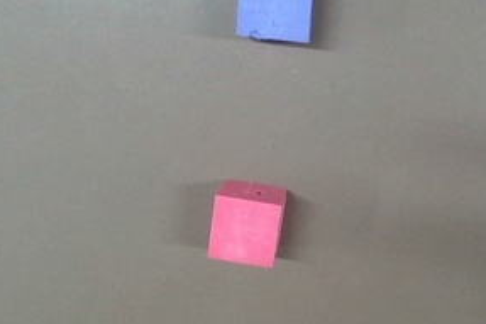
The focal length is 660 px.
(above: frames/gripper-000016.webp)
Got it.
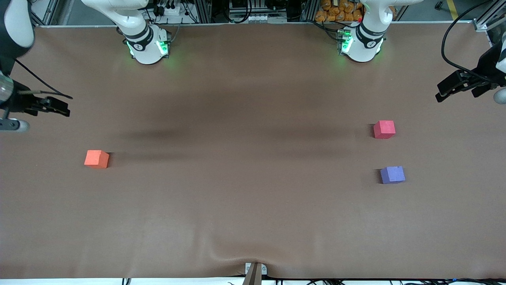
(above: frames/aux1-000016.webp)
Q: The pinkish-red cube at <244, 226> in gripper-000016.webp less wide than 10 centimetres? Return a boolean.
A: true
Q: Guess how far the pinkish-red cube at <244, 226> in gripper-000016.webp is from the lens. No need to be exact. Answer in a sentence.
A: The depth of the pinkish-red cube at <244, 226> in gripper-000016.webp is 58 centimetres.
